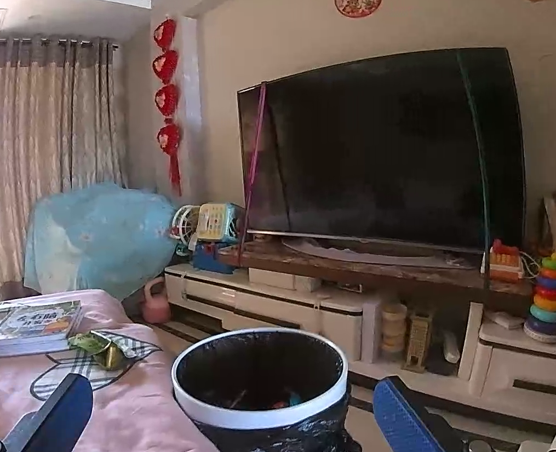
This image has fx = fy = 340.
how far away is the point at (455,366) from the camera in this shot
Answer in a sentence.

The point at (455,366) sits 1.02 m from the camera.

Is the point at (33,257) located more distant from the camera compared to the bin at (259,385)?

yep

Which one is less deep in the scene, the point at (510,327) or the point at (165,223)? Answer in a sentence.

Of the point at (510,327) and the point at (165,223), the lower depth value goes to the point at (510,327).

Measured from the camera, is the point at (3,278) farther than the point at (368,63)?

yep

